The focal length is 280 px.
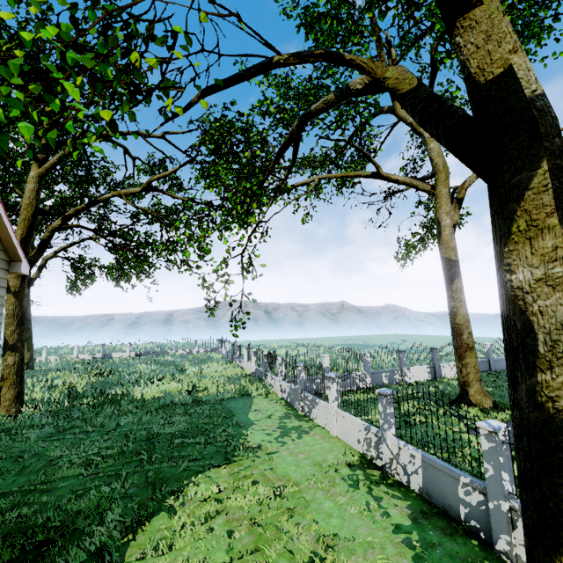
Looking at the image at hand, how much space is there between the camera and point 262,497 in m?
7.09

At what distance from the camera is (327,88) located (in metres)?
14.7

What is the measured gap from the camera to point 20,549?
5.67 meters

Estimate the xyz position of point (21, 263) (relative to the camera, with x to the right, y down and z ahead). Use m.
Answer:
(-7.65, -0.53, 8.28)

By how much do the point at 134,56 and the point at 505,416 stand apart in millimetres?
18231

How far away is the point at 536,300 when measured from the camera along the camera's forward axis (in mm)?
2287

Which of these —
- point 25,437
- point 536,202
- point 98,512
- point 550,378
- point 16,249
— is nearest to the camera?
point 550,378

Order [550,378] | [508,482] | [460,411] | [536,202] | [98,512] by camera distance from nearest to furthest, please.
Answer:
1. [550,378]
2. [536,202]
3. [508,482]
4. [98,512]
5. [460,411]

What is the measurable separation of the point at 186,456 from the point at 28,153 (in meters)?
9.62

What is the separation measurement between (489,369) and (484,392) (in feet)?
37.7

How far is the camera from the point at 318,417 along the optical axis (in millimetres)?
12727

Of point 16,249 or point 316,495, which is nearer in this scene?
point 316,495

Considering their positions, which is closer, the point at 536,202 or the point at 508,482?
the point at 536,202

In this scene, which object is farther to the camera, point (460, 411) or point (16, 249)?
point (460, 411)

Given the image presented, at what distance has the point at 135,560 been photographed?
540 cm

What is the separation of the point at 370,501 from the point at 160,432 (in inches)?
345

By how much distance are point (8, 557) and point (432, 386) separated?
829 inches

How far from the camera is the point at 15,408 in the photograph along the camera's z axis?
14141 mm

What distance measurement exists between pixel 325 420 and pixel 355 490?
15.1 ft

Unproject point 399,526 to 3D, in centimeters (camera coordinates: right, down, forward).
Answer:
(259, 536, 616)

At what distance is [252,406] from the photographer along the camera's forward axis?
603 inches

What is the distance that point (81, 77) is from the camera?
3.25 m

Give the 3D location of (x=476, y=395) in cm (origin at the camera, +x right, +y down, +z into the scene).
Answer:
(1020, 597, 1474)
